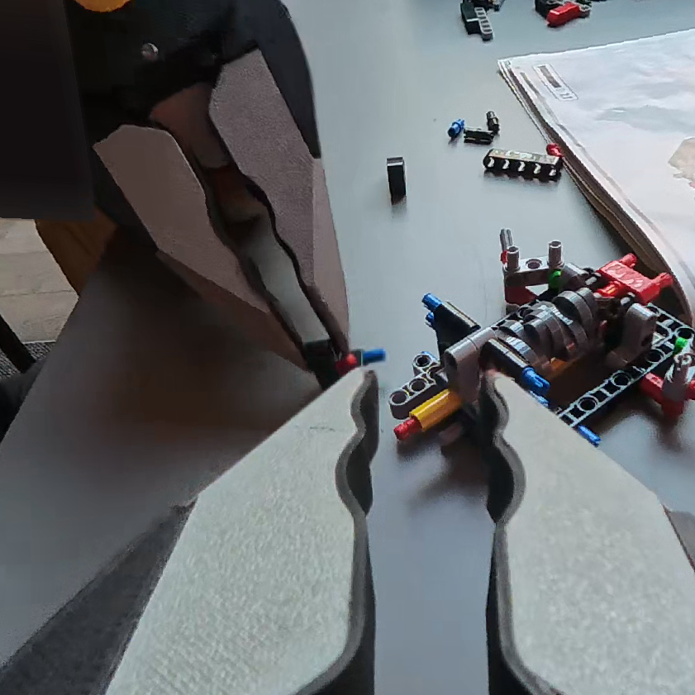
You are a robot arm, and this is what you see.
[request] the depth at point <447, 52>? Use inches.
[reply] 18.2
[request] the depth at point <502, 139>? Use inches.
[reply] 14.5
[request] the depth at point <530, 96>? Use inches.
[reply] 15.3
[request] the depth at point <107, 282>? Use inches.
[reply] 13.1
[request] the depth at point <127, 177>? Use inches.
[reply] 9.6
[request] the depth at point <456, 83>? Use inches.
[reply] 16.8
